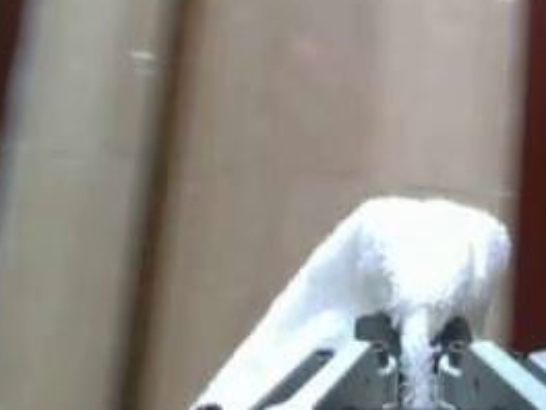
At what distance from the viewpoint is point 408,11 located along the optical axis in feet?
2.55

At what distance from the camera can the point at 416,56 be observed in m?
0.77

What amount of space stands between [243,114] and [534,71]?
0.38 meters

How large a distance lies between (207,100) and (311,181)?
0.573ft

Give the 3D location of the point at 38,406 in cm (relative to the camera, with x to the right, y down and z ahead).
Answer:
(-30.1, 19.4, 95.9)

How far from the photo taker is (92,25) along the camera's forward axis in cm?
102.4

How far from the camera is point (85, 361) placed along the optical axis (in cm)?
93.4

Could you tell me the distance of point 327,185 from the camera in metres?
0.81

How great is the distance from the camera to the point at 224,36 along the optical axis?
905mm

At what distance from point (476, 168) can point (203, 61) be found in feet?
1.24

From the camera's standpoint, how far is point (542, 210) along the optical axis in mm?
652

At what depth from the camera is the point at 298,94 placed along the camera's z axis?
0.84m

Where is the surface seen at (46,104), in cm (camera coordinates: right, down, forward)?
(-33.1, -11.5, 105.3)

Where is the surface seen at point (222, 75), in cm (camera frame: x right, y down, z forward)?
(-6.5, -12.9, 89.9)

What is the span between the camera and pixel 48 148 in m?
1.04
